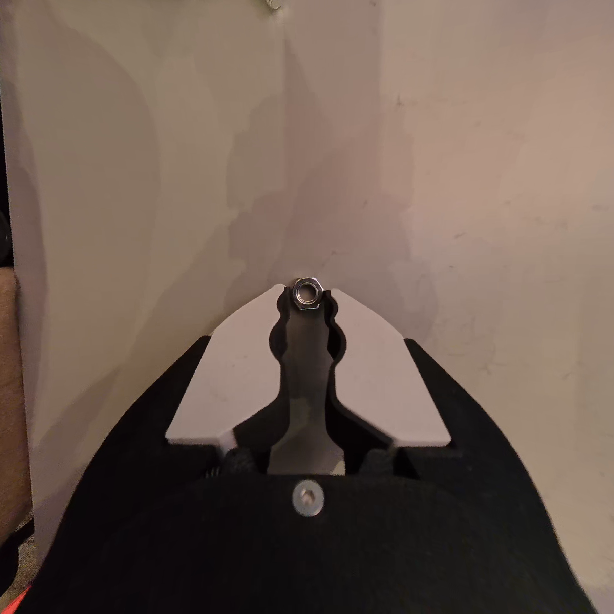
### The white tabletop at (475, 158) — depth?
around 0.143 metres

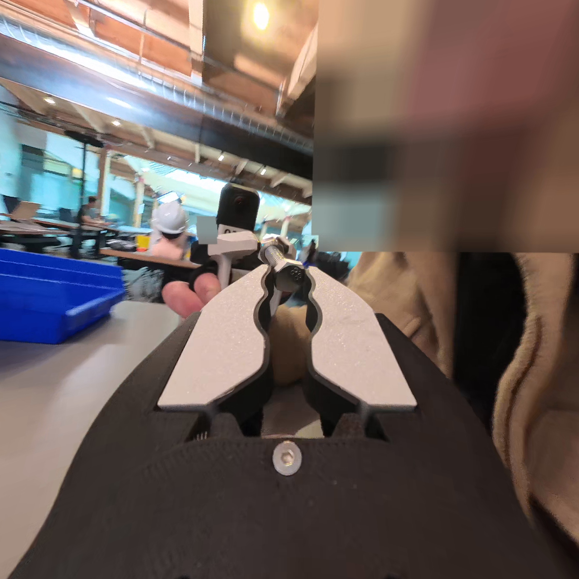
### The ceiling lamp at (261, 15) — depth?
around 2.538 metres

